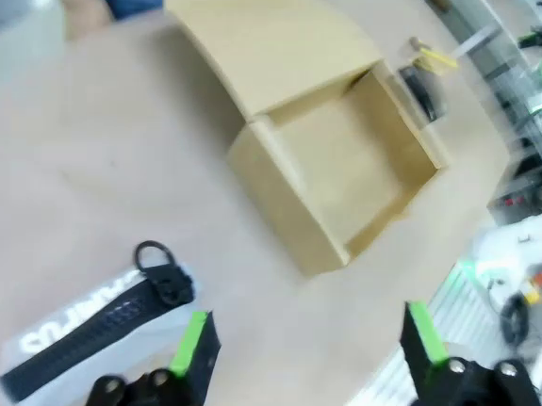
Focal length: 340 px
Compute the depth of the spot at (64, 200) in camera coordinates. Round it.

33 centimetres.

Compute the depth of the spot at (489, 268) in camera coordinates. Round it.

70 centimetres.

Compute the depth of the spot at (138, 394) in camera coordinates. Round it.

9 centimetres.

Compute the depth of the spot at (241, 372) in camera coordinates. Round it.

35 centimetres.

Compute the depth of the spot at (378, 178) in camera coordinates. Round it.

51 centimetres.

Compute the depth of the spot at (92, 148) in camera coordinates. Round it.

35 centimetres.

